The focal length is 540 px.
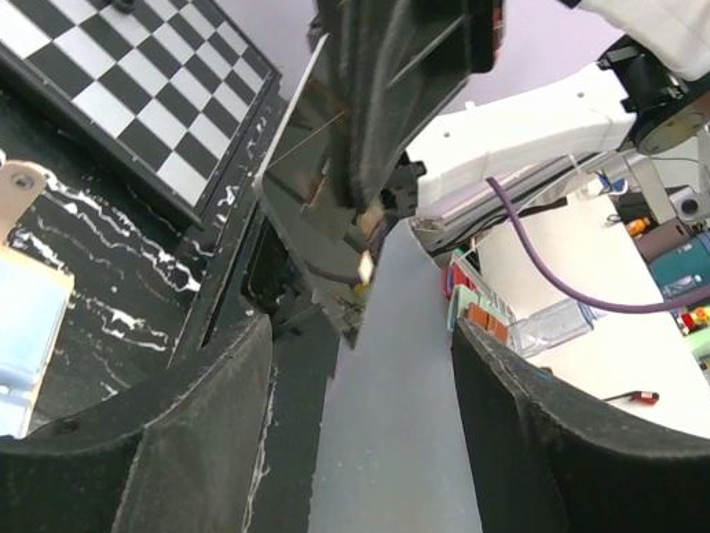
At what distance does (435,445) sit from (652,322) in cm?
234.2

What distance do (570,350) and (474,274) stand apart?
1969mm

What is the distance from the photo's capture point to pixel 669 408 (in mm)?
2228

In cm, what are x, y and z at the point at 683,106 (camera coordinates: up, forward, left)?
(12.6, 41.6, -26.0)

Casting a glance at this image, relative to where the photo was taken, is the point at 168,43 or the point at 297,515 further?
the point at 168,43

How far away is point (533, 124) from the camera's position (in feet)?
1.434

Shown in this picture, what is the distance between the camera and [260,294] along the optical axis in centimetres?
45.0

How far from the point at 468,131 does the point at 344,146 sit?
0.308 meters

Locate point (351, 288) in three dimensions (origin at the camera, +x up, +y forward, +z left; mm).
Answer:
(-7, 177, 1)

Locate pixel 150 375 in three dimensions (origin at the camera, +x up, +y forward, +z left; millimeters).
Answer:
(-68, 337, 127)

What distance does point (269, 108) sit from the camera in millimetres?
614

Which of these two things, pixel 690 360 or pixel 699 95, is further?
pixel 690 360

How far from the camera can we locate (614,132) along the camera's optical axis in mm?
442

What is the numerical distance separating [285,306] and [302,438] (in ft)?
0.368

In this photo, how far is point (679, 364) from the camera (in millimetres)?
2317

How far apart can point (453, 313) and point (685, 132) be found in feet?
1.264

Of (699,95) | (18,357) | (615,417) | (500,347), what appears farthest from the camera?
(699,95)

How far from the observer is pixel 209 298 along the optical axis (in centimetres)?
41.0

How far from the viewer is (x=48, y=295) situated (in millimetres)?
301

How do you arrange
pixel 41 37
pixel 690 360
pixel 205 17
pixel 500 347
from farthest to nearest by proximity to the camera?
pixel 690 360, pixel 205 17, pixel 41 37, pixel 500 347

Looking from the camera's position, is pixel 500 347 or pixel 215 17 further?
pixel 215 17

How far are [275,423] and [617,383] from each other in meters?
2.408

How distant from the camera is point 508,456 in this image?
8.7cm
